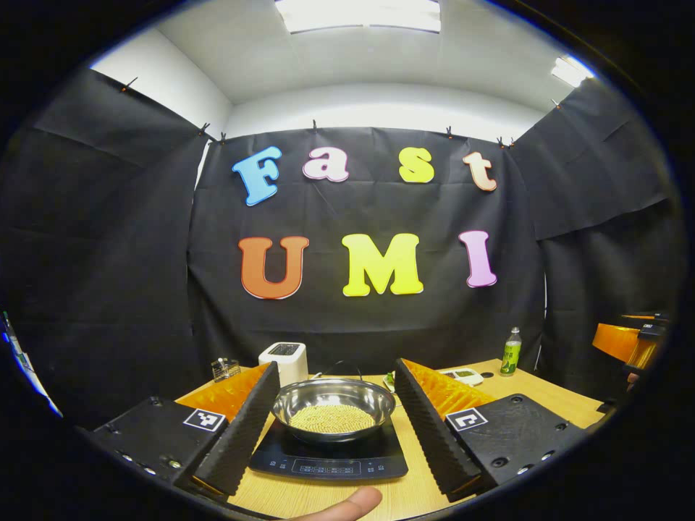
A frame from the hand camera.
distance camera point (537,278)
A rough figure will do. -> Maybe 103cm.
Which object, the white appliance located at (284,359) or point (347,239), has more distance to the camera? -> Point (347,239) lies farther out.
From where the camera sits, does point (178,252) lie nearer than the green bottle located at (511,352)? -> Nope
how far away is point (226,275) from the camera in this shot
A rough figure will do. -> The camera is 100cm from point (226,275).
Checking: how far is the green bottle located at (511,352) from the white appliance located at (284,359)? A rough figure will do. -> 81cm
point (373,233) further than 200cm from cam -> Nope
